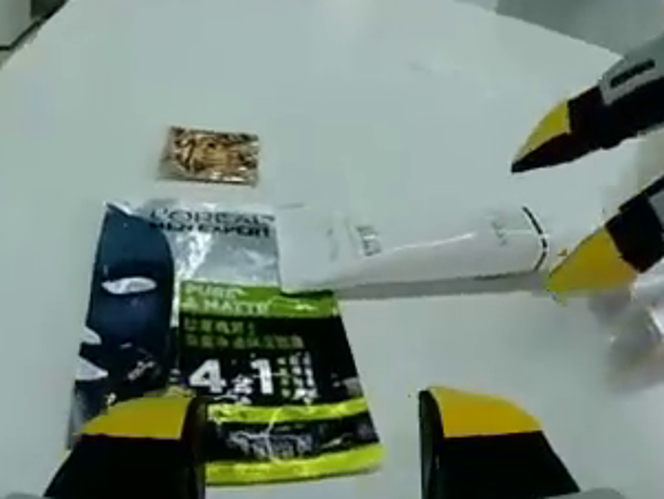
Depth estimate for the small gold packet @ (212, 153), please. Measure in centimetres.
29.7 centimetres.
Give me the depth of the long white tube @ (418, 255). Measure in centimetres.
24.2 centimetres.
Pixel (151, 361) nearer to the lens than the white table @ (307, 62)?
Yes.
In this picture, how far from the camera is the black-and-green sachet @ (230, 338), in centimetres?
19.6 centimetres.
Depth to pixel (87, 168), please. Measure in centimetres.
25.7 centimetres.
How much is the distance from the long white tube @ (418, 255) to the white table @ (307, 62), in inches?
11.7 inches.
